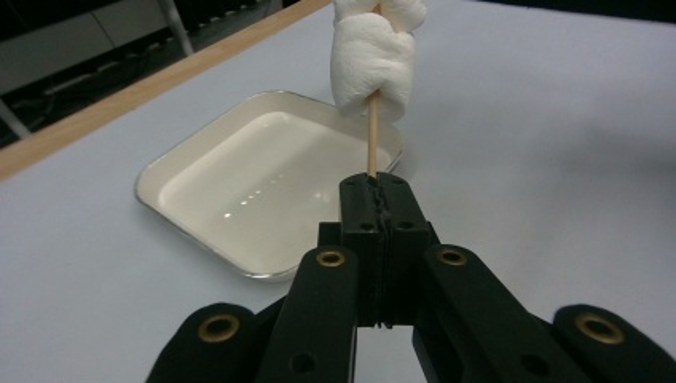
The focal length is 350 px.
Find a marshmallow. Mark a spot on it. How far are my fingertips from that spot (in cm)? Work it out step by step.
Where the fingertips would meet: at (367, 214), depth ≈ 11.4 cm
Marshmallow: at (372, 55), depth ≈ 13.9 cm
Ahead = object depth - fingertip depth = 13.9 - 11.4 = 2.5 cm
Right of the fingertips ≈ 0.4 cm
Down from the fingertips ≈ -6.3 cm
Total distance = √(ahead² + right² + down²) = √(2.5² + 0.4² + (-6.3)²) = 6.8 cm
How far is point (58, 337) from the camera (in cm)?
18.5
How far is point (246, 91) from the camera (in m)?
0.348
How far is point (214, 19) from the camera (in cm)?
211.5
